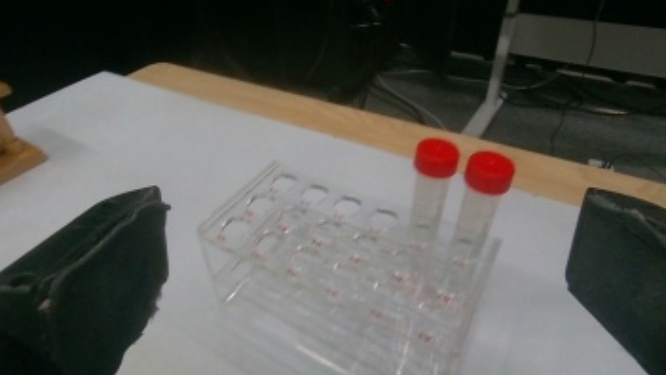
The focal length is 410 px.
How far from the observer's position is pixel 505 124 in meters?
1.621

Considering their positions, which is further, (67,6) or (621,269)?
(67,6)

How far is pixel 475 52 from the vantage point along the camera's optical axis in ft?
6.745

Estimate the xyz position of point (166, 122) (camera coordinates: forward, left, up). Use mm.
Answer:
(478, 197, 77)

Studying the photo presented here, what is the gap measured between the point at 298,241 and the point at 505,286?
0.154 metres

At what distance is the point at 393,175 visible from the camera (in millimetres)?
388

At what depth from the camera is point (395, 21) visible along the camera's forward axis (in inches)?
80.77

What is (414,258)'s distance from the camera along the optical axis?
0.219 meters

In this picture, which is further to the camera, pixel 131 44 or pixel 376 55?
pixel 376 55

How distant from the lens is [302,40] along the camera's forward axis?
5.064ft

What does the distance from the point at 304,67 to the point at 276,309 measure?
1449mm

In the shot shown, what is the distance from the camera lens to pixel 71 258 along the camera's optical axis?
0.200 feet

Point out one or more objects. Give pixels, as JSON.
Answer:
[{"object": "clear rack", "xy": [302, 266]}]

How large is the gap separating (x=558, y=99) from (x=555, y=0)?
0.397 metres

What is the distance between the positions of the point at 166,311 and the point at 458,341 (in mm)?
195

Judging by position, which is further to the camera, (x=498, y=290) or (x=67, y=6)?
(x=67, y=6)

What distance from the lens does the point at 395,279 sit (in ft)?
0.691

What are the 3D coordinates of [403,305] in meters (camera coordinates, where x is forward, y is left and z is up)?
(0.198, -0.033, -0.056)
